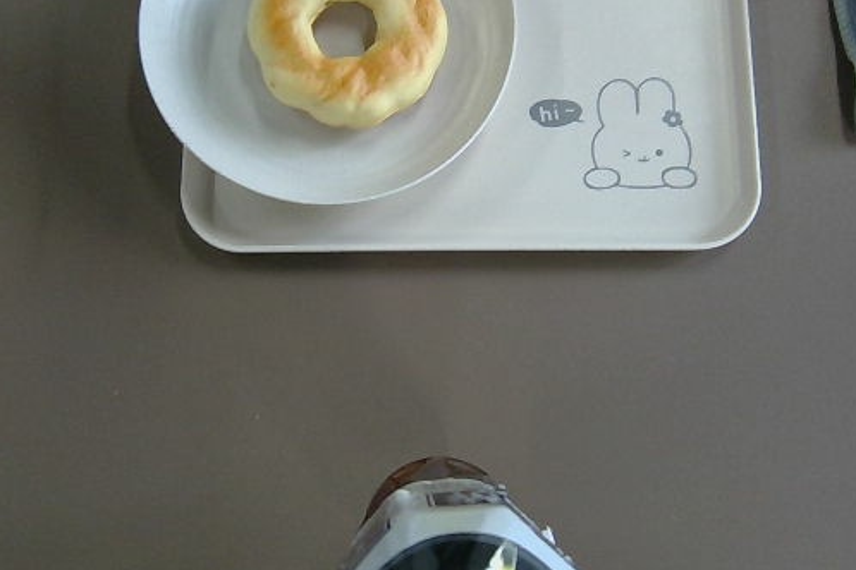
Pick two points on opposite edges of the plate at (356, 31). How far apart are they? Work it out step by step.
Physical span ≈ 19.8 cm
Endpoints: (140, 31), (513, 31)
Apparent span = 513 - 140 = 373 px
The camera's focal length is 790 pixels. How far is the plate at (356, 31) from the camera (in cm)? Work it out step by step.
Distance = focal length · physical span / apparent span = 790 · 19.8 / 373 = 41.9 cm
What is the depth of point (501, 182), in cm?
43.3
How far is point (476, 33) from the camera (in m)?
0.444
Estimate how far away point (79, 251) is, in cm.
43.9
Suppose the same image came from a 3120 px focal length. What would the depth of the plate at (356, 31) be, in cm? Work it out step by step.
Distance = focal length · physical span / apparent span = 3120 · 19.8 / 373 = 165.6 cm
